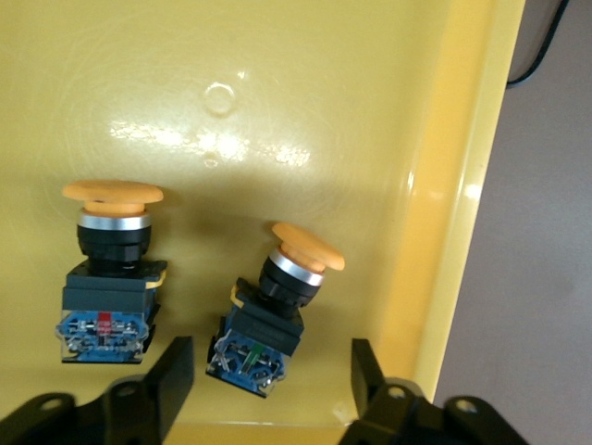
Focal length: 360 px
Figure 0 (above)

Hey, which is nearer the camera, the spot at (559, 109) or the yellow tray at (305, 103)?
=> The yellow tray at (305, 103)
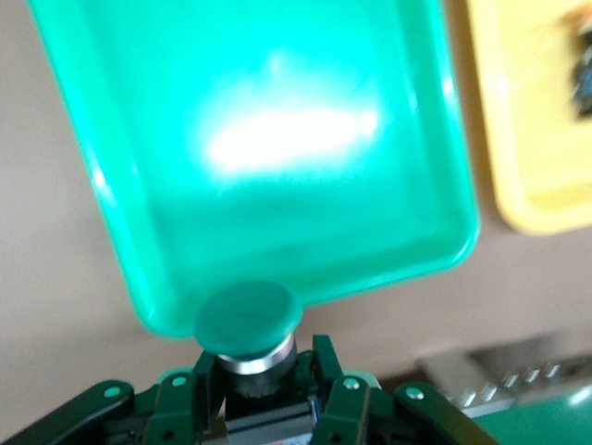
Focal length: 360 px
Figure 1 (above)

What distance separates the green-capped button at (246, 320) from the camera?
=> Approximately 0.130 m
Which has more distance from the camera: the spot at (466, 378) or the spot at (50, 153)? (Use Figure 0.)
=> The spot at (466, 378)
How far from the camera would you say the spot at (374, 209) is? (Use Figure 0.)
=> Approximately 0.197 m
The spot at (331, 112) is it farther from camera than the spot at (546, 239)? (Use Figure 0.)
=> Nope
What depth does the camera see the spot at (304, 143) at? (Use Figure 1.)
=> Approximately 0.264 m
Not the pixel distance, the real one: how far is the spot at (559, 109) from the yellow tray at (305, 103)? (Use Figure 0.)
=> Approximately 0.155 m
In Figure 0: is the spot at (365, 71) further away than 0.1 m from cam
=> Yep
